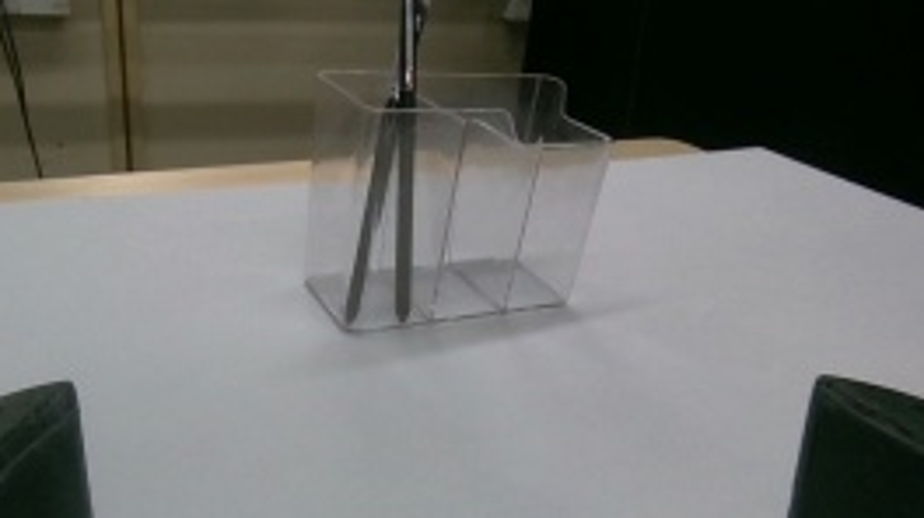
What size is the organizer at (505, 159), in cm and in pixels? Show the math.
True size ≈ 13.2 cm
Opposite edges: (310, 200), (594, 206)
Apparent size = √((594 − 310)² + (206 − 200)²) = 284 px
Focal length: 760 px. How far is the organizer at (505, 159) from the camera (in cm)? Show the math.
Distance from the camera = focal length × true size / apparent size = 760 × 13.2 / 284 = 35.3 cm
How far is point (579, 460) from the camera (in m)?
0.282
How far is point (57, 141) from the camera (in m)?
1.431
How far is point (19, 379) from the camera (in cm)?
28.8
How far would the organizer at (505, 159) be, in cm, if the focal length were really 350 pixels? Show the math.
Distance from the camera = focal length × true size / apparent size = 350 × 13.2 / 284 = 16.3 cm
